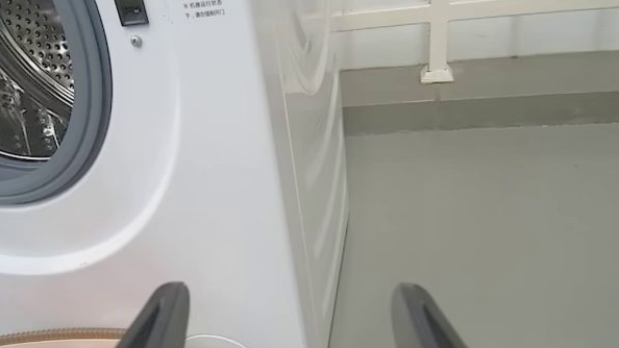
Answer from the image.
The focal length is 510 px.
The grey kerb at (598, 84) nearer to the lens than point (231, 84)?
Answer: Nope.
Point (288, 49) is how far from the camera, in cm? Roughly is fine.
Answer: ~43 centimeters.
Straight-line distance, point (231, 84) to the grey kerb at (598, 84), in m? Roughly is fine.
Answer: ~0.89 meters.
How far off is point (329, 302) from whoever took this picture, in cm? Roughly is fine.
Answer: ~61 centimeters.
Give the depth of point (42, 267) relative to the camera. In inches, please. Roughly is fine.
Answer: ~20 inches.
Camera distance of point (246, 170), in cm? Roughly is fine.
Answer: ~39 centimeters.
